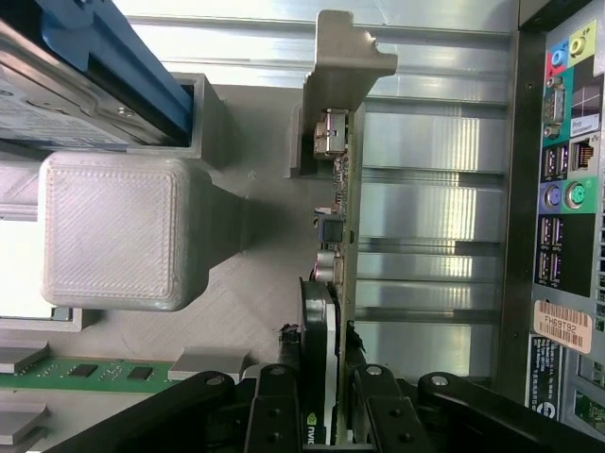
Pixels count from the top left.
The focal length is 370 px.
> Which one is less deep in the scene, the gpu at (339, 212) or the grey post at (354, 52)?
The grey post
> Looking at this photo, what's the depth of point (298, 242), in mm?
About 205 millimeters
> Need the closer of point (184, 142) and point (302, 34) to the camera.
Point (184, 142)
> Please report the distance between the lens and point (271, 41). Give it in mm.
About 206 millimeters
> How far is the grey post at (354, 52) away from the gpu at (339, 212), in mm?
About 60 millimeters
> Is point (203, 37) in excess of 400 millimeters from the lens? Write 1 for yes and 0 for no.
0
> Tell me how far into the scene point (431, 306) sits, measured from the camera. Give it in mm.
About 211 millimeters
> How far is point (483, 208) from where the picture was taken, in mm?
About 210 millimeters
